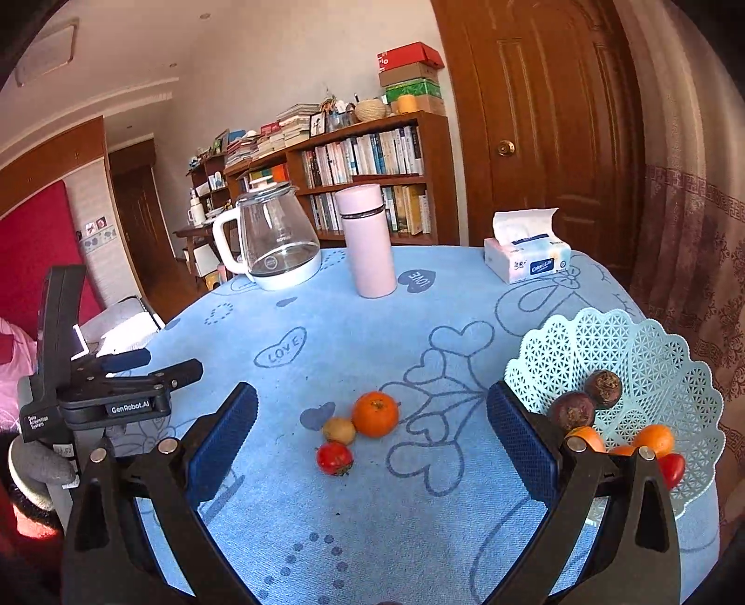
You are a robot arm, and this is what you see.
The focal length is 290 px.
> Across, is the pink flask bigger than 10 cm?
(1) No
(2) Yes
(1) No
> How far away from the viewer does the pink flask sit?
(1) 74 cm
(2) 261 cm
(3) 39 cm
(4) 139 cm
(3) 39 cm
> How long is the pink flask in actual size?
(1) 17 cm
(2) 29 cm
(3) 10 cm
(1) 17 cm
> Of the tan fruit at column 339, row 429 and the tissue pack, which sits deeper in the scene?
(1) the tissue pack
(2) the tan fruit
(1) the tissue pack
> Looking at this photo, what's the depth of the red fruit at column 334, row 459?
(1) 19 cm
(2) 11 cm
(1) 19 cm
